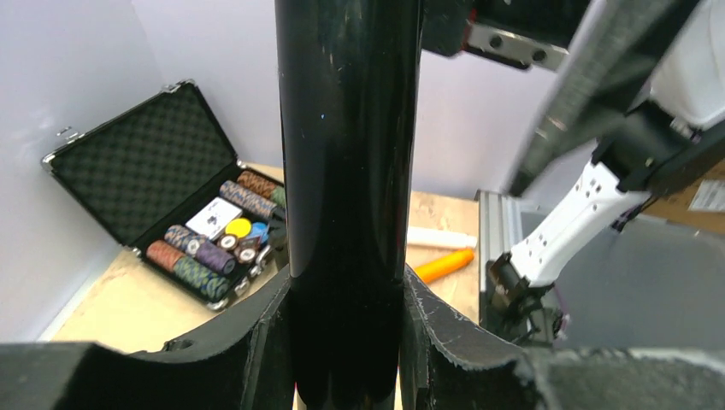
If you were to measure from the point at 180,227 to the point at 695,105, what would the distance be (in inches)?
30.85

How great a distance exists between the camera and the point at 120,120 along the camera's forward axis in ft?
2.097

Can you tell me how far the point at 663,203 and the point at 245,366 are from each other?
3.217ft

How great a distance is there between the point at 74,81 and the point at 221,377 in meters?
0.772

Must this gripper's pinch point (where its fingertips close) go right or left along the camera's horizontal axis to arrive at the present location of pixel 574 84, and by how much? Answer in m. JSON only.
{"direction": "right", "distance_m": 0.102}

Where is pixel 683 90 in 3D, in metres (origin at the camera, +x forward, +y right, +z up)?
(0.331, 0.287, 0.107)

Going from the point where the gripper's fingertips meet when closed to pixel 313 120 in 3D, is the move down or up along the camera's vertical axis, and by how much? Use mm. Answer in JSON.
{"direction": "up", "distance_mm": 44}

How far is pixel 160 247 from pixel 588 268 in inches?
32.89

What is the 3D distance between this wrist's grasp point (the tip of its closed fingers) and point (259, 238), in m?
0.617

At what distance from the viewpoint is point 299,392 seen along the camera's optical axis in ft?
0.387

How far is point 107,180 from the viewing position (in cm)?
63.6

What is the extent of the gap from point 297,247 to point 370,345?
3.6cm

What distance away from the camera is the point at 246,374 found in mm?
71

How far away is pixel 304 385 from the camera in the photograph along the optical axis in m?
0.115

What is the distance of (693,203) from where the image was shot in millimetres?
764

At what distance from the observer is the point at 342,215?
0.296 ft

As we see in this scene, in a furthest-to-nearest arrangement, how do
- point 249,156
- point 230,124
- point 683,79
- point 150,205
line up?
1. point 249,156
2. point 230,124
3. point 150,205
4. point 683,79

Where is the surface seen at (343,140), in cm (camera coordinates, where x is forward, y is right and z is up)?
(8.3, -0.6, 1.5)

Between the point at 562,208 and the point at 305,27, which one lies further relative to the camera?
the point at 562,208

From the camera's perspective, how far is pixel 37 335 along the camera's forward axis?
0.609 metres

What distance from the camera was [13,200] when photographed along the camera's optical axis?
1.807 ft

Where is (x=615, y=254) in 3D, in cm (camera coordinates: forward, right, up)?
(75.9, 51.5, -9.6)

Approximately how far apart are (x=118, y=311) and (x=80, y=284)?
0.330 ft

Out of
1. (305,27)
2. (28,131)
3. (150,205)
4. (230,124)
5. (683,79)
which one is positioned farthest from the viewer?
(230,124)

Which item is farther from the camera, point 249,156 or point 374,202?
point 249,156

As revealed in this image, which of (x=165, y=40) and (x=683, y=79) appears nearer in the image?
(x=683, y=79)

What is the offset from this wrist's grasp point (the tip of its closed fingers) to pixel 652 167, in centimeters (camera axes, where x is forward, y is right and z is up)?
(22.8, 30.3, 6.6)
